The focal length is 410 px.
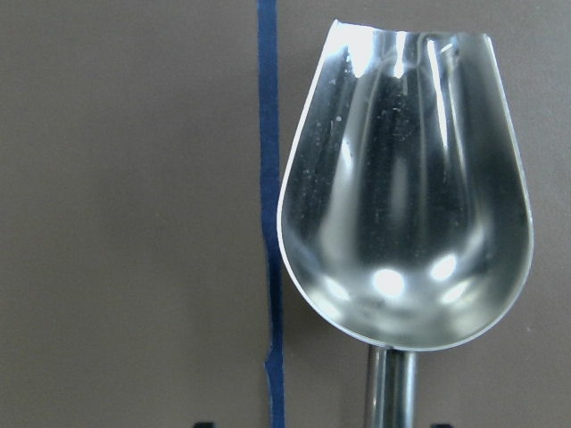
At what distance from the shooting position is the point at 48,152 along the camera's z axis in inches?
8.23

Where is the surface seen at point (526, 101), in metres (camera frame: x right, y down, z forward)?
(0.119, -0.056, 0.205)

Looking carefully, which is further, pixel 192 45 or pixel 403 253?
pixel 192 45

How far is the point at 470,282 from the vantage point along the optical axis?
0.18 metres

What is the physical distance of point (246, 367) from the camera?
0.20 metres

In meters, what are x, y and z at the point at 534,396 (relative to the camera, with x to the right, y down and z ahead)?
(0.119, 0.088, 0.197)

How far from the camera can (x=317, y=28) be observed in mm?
209

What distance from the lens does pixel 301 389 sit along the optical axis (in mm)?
199

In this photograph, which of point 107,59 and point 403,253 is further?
point 107,59

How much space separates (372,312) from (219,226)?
0.277 feet

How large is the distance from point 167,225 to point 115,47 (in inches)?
3.75

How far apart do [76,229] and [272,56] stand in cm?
13.2

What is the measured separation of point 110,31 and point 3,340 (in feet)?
0.54

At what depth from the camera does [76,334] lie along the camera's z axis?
20.4cm

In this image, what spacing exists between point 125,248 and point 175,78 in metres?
0.09

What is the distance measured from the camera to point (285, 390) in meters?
0.20

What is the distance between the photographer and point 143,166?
8.17 inches

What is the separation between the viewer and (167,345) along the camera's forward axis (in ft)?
0.66

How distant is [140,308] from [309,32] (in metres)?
0.16

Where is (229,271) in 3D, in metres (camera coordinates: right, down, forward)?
(-0.028, 0.029, 0.204)
